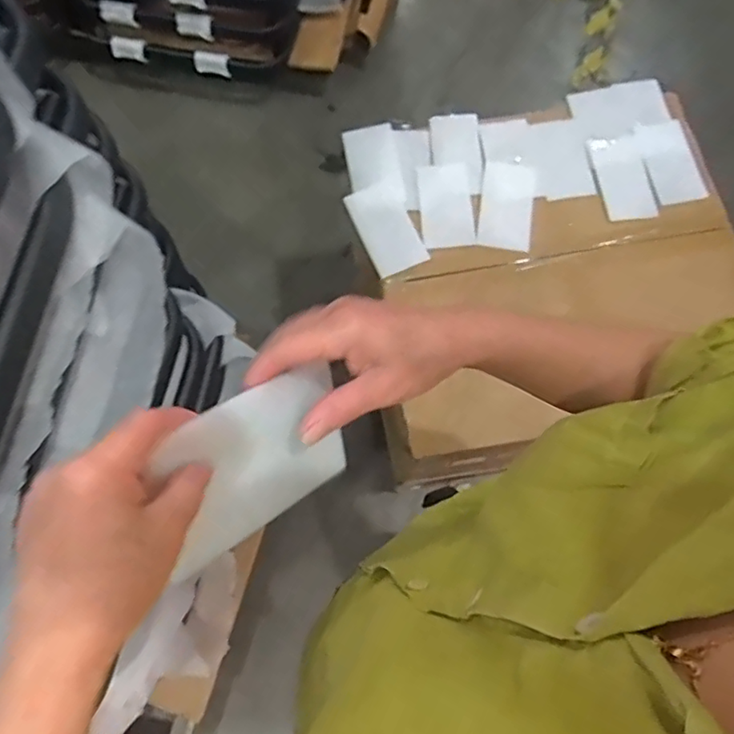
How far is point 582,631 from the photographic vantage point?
0.672 ft

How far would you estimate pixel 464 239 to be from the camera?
94.5 cm

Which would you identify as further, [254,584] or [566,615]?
[254,584]

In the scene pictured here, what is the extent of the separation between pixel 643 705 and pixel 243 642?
1181mm

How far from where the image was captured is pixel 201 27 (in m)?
1.500

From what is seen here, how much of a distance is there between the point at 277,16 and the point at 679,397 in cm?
161.4

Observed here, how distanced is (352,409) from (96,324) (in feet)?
1.203

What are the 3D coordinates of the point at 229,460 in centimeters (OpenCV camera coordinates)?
(-7.7, 5.2, 33.1)

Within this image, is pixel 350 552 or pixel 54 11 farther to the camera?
pixel 54 11

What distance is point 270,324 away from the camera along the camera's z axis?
1706 millimetres

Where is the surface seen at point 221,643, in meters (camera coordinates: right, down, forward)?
(-0.272, 0.517, 1.106)

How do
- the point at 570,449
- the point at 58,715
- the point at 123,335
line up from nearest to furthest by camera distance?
the point at 58,715 → the point at 570,449 → the point at 123,335

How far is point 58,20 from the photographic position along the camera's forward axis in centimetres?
158.5

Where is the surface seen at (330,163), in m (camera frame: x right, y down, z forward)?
(-0.100, -0.558, 1.619)

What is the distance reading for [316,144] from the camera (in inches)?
64.30

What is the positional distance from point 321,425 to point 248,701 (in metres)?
1.115

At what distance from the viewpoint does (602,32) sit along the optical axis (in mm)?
1972

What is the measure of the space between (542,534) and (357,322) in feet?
0.464

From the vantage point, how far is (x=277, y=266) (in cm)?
167.5

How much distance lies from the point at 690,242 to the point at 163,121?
55.37 inches

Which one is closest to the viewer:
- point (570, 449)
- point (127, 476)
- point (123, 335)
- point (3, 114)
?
point (127, 476)

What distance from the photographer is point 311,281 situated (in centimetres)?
168.0

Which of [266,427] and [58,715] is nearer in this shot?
[58,715]
